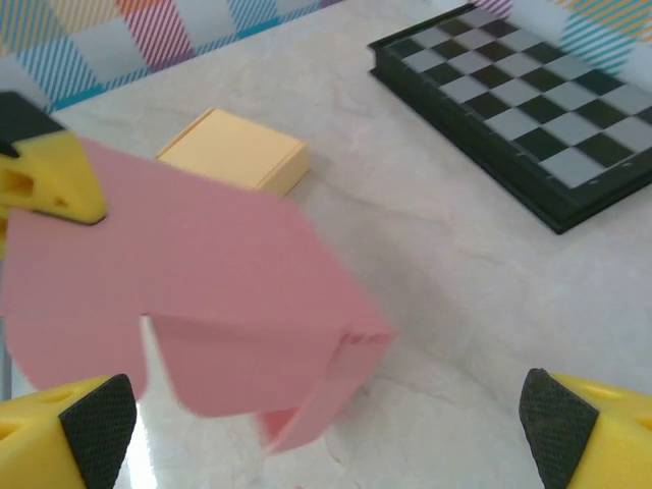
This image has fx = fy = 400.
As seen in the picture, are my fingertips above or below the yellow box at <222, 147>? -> The fingertips appear below the yellow box at <222, 147> in the picture.
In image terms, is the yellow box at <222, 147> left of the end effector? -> Yes
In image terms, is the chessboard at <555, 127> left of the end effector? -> No
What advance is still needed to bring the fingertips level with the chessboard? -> Still 0.357 m.
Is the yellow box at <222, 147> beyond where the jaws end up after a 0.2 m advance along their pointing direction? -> Yes
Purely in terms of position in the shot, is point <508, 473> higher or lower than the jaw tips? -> In the shot, point <508, 473> appears lower than the jaw tips.
